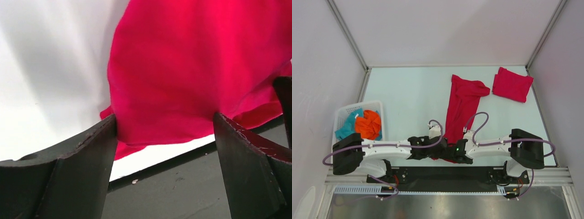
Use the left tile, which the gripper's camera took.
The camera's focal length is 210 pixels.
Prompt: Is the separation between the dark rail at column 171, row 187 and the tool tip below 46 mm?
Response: Nope

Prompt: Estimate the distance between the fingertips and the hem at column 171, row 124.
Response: ~0.006 m

